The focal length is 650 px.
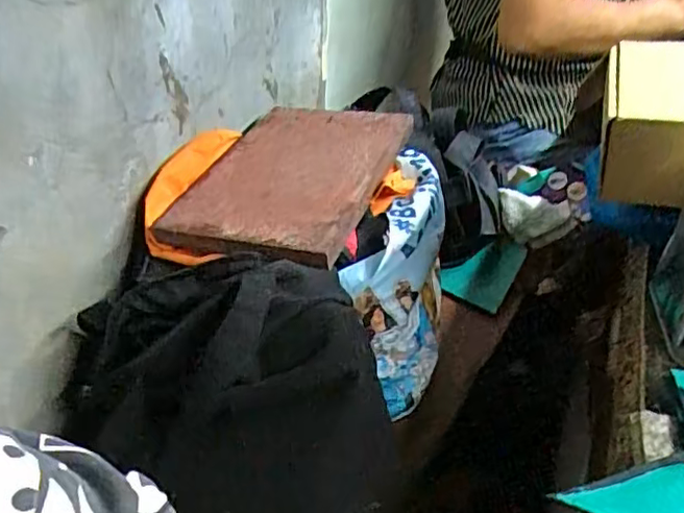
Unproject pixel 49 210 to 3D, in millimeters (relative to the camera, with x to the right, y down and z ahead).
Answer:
(-254, -40, 563)

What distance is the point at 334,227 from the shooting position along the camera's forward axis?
584mm

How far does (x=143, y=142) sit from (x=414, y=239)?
0.947 feet

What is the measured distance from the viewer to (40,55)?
51.4 cm

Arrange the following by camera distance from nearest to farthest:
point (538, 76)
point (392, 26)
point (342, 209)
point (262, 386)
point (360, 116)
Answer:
point (262, 386)
point (342, 209)
point (360, 116)
point (538, 76)
point (392, 26)

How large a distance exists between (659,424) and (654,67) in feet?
1.344

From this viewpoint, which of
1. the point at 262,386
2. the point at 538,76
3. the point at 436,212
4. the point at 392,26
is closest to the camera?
the point at 262,386

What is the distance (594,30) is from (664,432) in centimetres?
82.0

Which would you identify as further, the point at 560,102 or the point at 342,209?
the point at 560,102

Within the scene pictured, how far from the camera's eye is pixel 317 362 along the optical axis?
1.642 feet

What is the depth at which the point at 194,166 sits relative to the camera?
2.240ft

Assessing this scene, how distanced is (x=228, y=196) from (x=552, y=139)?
65.9 cm

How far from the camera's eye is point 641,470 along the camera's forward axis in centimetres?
34.8

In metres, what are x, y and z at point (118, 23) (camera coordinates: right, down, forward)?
(-0.203, -0.212, 0.589)

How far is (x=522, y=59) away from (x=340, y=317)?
69.7 centimetres

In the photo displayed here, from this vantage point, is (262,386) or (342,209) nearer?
(262,386)

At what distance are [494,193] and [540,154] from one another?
234 millimetres

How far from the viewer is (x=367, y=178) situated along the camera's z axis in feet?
2.105

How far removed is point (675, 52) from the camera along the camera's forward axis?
24.95 inches

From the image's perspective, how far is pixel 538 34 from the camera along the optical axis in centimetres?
97.6

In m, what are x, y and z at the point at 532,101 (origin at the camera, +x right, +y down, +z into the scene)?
(0.317, -0.258, 1.079)

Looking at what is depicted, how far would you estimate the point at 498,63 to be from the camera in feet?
3.487

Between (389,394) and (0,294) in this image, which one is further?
(389,394)
